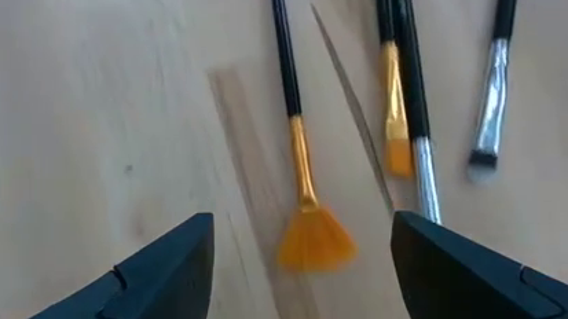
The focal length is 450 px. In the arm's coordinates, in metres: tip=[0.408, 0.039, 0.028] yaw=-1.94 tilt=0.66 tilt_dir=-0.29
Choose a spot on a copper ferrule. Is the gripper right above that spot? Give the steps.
Copper ferrule: pixel (308, 202)
Where the gripper would land: (312, 248)
Error right in the image ≈ 0.000 m
Error up in the image ≈ 0.015 m
Image right, in the arm's axes = (cos(yaw), sin(yaw)) = (cos(-1.94), sin(-1.94)) = (-0.361, -0.933)
Image up, in the arm's axes = (-sin(yaw), cos(yaw)) = (0.933, -0.361)
Move = error right * image right + error up * image up = 0.000 * (-0.361, -0.933) + 0.015 * (0.933, -0.361) = (0.014, -0.005) m
Goal = tip + move = (0.408, 0.039) + (0.014, -0.005) = (0.422, 0.034) m
Length of the move = sqrt(0.014^2 + (-0.005)^2) = 0.015 m
Lined up (within 0.02 m)? 0.015 < 0.02, so yes
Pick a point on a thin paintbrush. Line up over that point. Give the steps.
Thin paintbrush: pixel (406, 32)
Where the gripper would land: (312, 248)
Error right in the image ≈ 0.034 m
Error up in the image ≈ 0.074 m
Image right, in the arm's axes = (cos(yaw), sin(yaw)) = (cos(-1.94), sin(-1.94)) = (-0.361, -0.933)
Image up, in the arm's axes = (-sin(yaw), cos(yaw)) = (0.933, -0.361)
Move = error right * image right + error up * image up = 0.034 * (-0.361, -0.933) + 0.074 * (0.933, -0.361) = (0.057, -0.058) m
Goal = tip + move = (0.408, 0.039) + (0.057, -0.058) = (0.465, -0.019) m
Length of the move = sqrt(0.057^2 + (-0.058)^2) = 0.081 m
Lined up before the move (within 0.02 m)? 0.081 >= 0.02, so no
